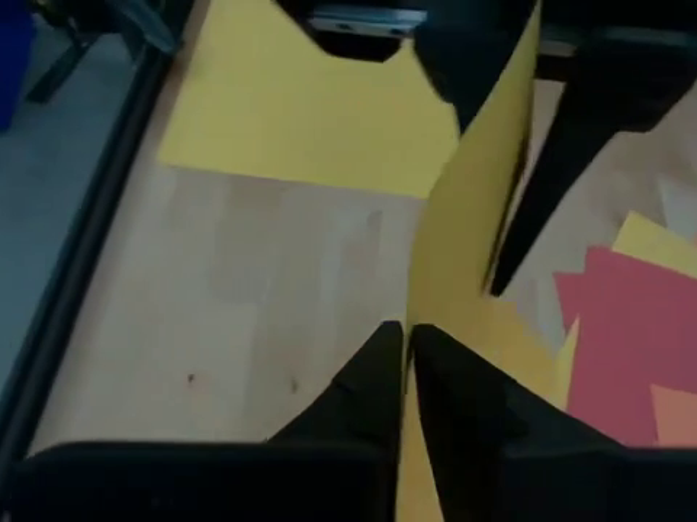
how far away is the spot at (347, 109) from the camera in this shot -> 0.447 m
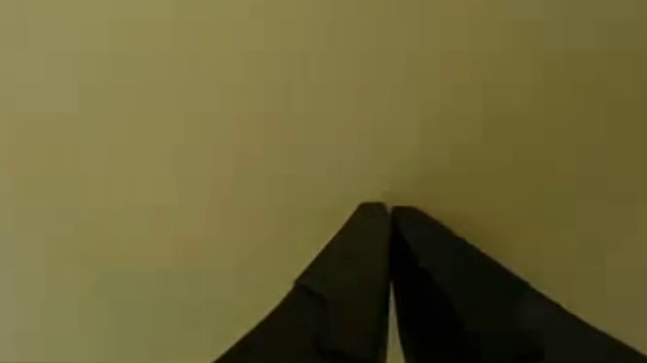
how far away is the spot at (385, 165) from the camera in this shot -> 0.103 m
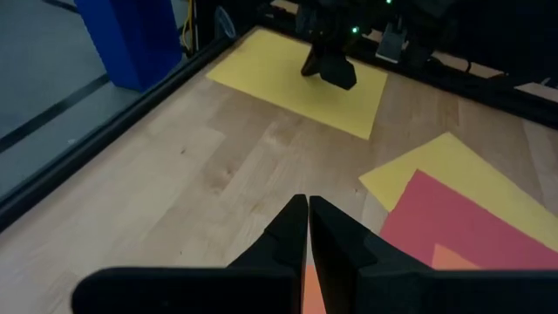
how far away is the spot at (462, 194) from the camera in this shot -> 0.414 m
